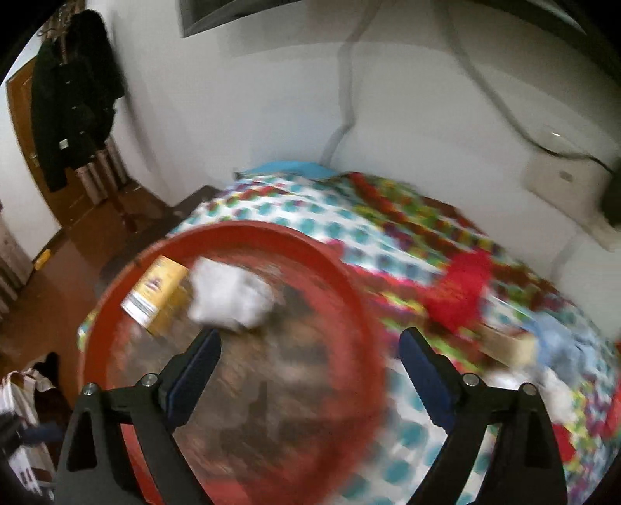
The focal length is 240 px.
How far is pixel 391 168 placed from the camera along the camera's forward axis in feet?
1.01

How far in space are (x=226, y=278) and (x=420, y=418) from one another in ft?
0.72

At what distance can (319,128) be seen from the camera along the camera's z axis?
0.33 m

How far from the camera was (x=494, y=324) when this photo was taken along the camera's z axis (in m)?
0.21

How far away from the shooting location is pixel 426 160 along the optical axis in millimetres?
264

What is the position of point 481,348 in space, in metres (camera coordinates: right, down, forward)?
(0.179, 0.088, 0.190)

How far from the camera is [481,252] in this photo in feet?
0.69

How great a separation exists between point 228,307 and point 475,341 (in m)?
0.25

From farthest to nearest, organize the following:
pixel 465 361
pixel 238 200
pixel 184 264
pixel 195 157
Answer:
1. pixel 195 157
2. pixel 238 200
3. pixel 184 264
4. pixel 465 361

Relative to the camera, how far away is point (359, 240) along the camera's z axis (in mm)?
293

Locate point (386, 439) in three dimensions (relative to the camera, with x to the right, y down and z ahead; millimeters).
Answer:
(65, 148, 154)

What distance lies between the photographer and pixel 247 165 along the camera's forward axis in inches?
20.38

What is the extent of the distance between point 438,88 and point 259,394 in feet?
1.21

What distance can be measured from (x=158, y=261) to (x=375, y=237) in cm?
27.5

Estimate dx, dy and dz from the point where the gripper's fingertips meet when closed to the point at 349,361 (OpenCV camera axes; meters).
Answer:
(0.035, 0.052, 0.074)

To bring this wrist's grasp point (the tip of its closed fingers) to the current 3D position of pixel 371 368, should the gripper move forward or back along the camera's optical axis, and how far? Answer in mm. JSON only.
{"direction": "forward", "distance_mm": 49}

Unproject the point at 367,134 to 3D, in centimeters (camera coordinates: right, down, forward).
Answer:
(8.1, -18.2, 29.5)

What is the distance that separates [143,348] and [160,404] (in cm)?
21.4

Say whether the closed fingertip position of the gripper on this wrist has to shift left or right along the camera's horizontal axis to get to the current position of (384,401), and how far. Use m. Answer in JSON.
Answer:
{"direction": "right", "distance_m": 0.052}

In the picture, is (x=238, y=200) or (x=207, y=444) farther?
(x=238, y=200)

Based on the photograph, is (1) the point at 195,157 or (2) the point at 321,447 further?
(1) the point at 195,157

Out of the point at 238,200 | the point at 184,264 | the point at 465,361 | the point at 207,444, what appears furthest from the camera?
the point at 238,200

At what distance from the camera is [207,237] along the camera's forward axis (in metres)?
0.28

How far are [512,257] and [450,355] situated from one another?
182 millimetres

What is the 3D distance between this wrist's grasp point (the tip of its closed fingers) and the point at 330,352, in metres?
0.09

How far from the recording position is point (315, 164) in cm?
36.1

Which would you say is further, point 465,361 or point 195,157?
point 195,157
